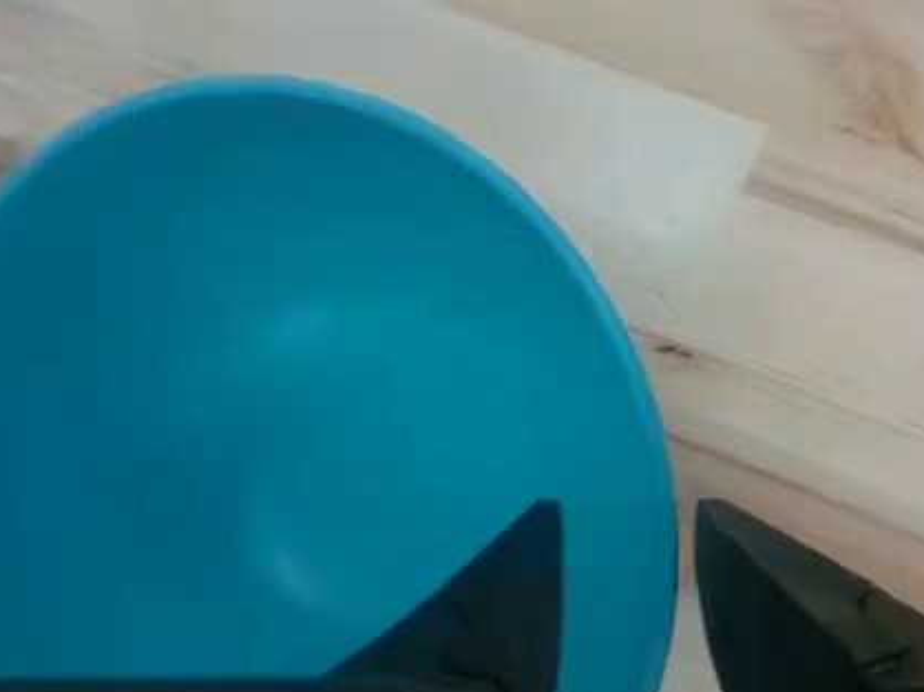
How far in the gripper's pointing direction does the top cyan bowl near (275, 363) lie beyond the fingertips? 6.5 centimeters
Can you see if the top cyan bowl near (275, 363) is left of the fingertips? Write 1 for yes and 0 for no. 1
